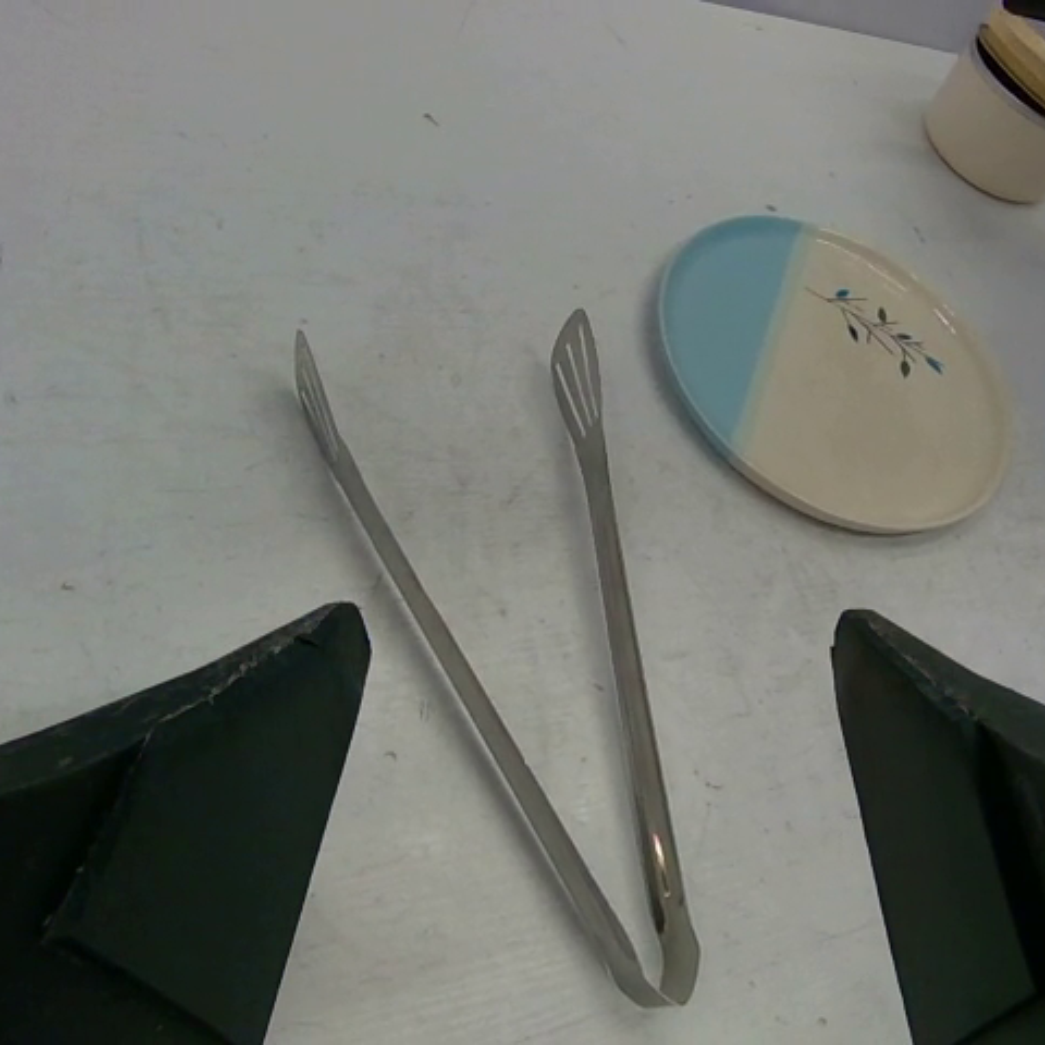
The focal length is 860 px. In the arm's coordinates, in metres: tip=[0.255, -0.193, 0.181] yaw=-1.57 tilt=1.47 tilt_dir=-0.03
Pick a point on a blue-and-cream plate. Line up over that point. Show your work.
Blue-and-cream plate: at (841, 369)
Where the gripper would land: (434, 845)
Offset right in the picture ≈ 0.179 m
Offset up in the picture ≈ 0.257 m
Picture right, in the arm's axes = (cos(yaw), sin(yaw)) = (cos(-1.57), sin(-1.57)) = (0.001, -1.000)
Picture up, in the arm's axes = (-sin(yaw), cos(yaw)) = (1.000, 0.001)
Move = offset right × picture right + offset up × picture up = 0.179 × (0.001, -1.000) + 0.257 × (1.000, 0.001) = (0.257, -0.179) m
Goal = tip + move = (0.255, -0.193) + (0.257, -0.179) = (0.512, -0.372) m
Distance to move = √(0.257² + (-0.179)²) = 0.313 m
Lined up already (within 0.02 m)? 0.313 ≥ 0.02, so no
